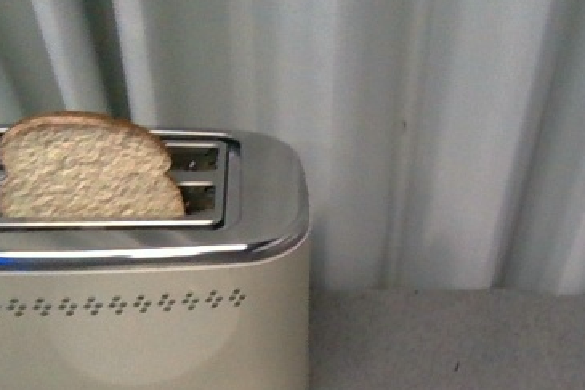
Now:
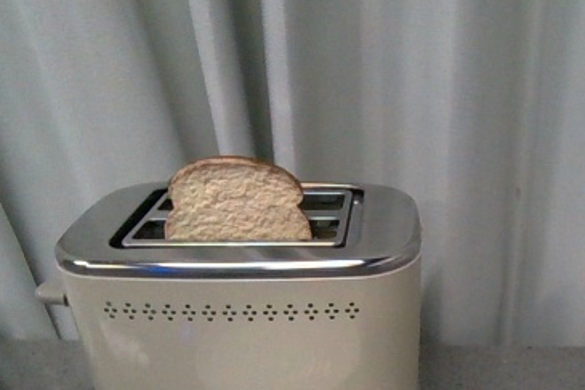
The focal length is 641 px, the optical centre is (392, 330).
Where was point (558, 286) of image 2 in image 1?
[444, 228]
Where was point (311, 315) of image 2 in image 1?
[190, 304]
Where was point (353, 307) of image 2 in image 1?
[238, 294]
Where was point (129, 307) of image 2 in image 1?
out of view
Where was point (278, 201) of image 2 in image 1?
[140, 168]
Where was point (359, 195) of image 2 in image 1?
[235, 148]
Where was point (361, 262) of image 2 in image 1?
[245, 246]
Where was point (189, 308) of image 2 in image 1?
[43, 303]
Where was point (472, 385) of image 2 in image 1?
[359, 338]
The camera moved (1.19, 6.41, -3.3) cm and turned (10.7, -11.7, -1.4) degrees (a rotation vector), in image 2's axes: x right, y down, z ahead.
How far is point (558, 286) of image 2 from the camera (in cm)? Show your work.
In image 1: (444, 228)
Lens distortion: small
With the camera's turn undone = (444, 228) rotated by (-10.7, 11.7, 1.4) degrees = (580, 350)
Shift in y = 350 - 286 = 64 px
Pixels from centre = 350 - 330 = 20 px
Depth = (focal length * move down - pixels from centre * move ahead) / shift = (641 * 6.41 - 20 * (-3.3)) / 64 = (4108.81 - (-66)) / 64 = 4174.81 / 64 = 65.2 cm
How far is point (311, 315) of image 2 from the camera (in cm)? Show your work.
In image 1: (190, 304)
Lens distortion: small
With the camera's turn undone = (190, 304) rotated by (-10.7, 11.7, 1.4) degrees = (325, 420)
Shift in y = 420 - 315 = 105 px
Pixels from centre = 420 - 330 = 90 px
Depth = (focal length * move down - pixels from centre * move ahead) / shift = (641 * 6.41 - 90 * (-3.3)) / 105 = (4108.81 - (-297)) / 105 = 4405.81 / 105 = 42.0 cm
